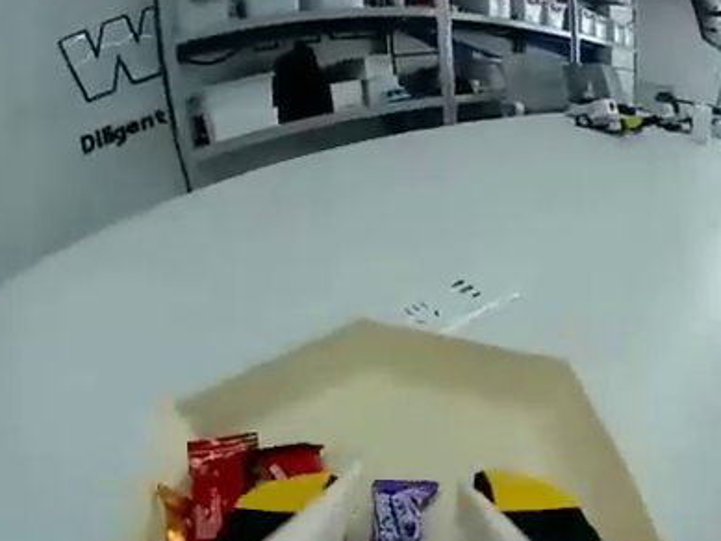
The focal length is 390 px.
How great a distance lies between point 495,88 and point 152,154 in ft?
7.114

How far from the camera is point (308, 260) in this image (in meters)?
0.352

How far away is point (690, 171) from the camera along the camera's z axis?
1.630 feet

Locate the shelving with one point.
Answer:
(395, 25)

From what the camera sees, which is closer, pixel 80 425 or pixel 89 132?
pixel 80 425

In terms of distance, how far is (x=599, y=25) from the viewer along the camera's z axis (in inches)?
99.92

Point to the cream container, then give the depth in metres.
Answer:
(414,395), 0.182 metres

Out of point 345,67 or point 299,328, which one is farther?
point 345,67

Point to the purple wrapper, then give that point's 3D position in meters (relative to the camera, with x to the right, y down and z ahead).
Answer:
(399, 525), at (0.012, 0.091, 0.118)

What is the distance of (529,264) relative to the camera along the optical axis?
0.957ft

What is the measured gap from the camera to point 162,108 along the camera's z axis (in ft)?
6.095

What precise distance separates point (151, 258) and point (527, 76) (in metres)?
2.785

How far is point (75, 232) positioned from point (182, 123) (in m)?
1.007

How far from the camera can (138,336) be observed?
0.285 m

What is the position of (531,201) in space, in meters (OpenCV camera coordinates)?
(0.192, -0.082, 0.411)

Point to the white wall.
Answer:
(25, 99)

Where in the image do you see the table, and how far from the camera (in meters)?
(451, 299), 0.266 meters

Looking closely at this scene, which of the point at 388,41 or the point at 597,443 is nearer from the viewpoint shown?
the point at 597,443

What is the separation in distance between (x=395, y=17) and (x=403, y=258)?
213.6 centimetres

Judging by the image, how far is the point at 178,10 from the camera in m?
1.290

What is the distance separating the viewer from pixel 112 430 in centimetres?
19.6

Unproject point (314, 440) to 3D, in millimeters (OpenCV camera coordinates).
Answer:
(-23, 79, 170)
